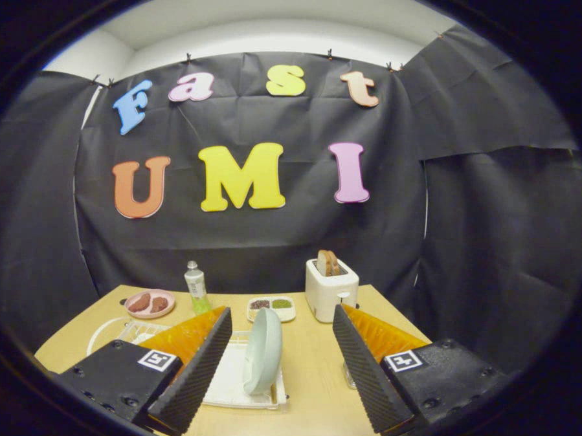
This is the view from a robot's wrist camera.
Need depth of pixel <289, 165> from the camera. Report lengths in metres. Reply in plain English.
Measured from the camera, pixel <289, 165> is 0.876 m away.

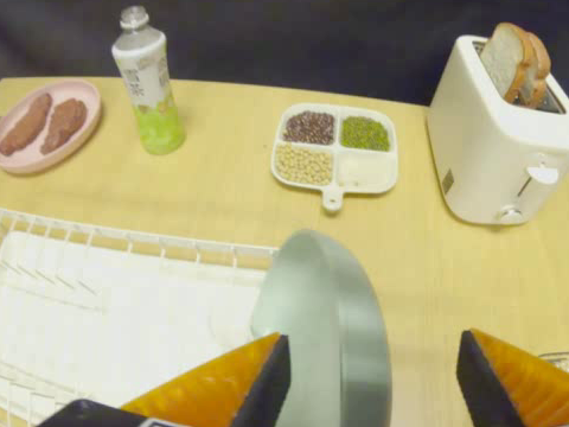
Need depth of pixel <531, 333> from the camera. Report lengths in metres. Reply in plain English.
Measured from the camera, pixel <531, 333> is 0.347 m away.

